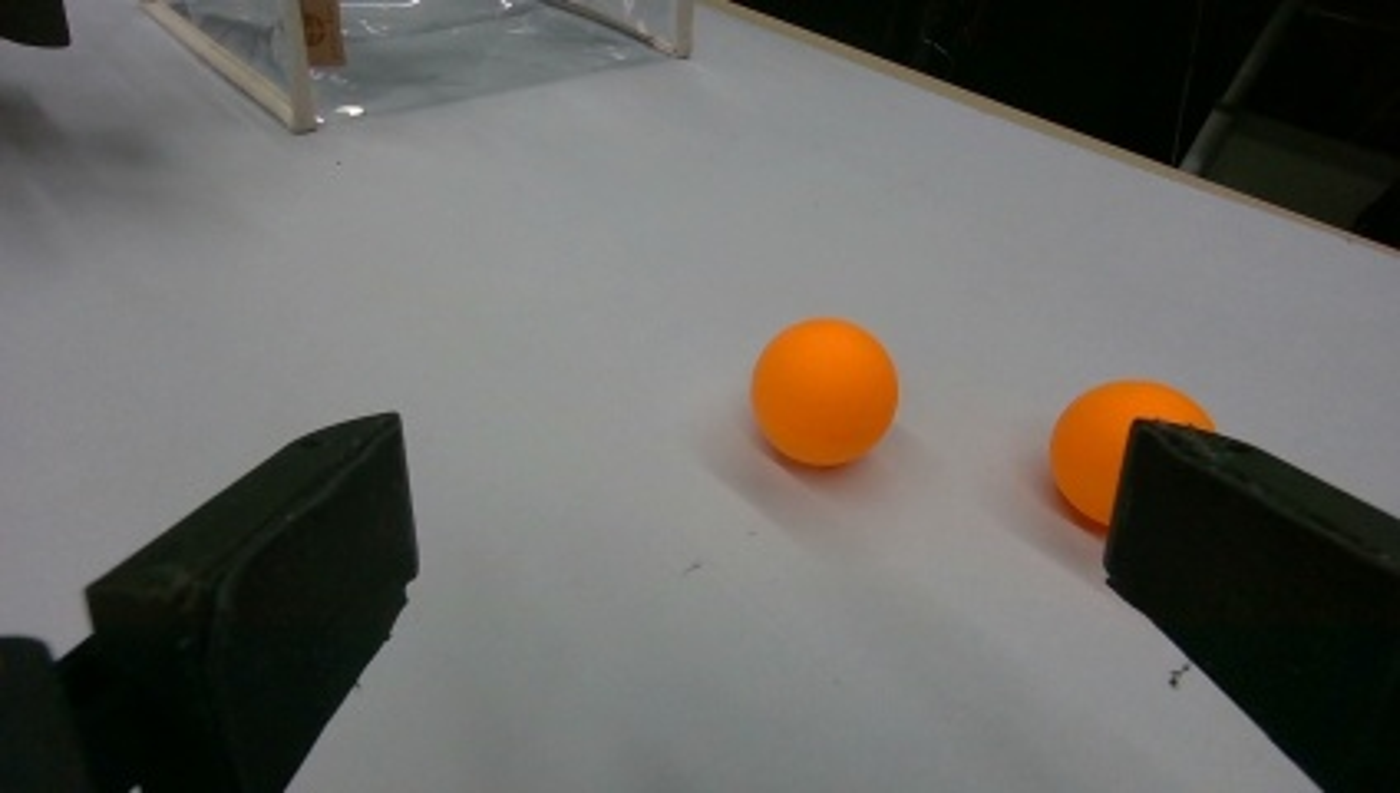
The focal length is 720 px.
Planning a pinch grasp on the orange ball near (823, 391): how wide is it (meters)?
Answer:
0.038
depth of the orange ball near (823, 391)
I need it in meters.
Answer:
0.183
